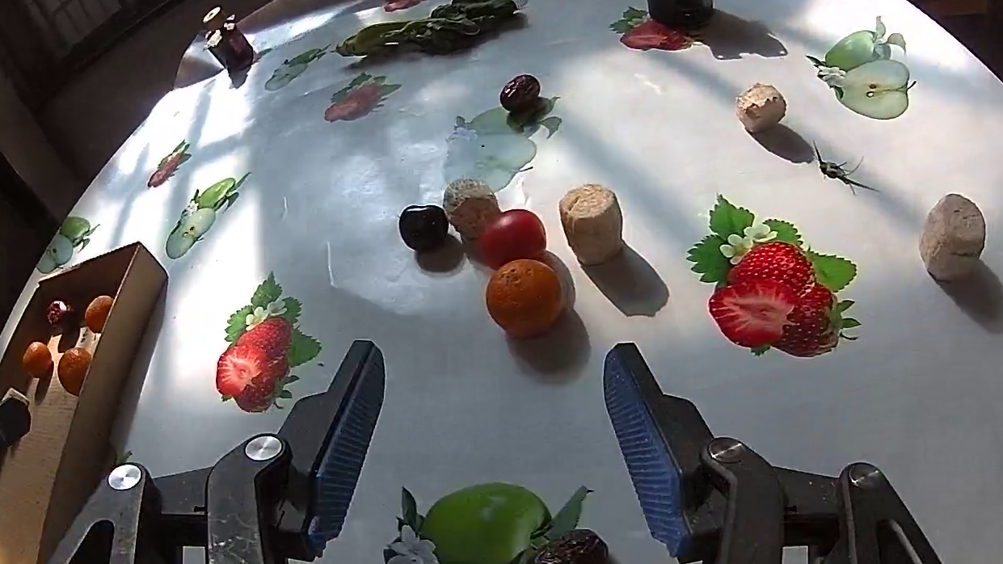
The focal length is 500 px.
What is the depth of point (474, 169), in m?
0.308
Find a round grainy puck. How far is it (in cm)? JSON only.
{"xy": [590, 209], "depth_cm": 21.5}
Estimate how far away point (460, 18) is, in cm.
44.1
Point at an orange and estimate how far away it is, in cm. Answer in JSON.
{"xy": [523, 293], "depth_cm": 20.4}
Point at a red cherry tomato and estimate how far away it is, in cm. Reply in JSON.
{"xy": [514, 235], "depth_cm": 22.8}
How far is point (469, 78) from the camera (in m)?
0.395
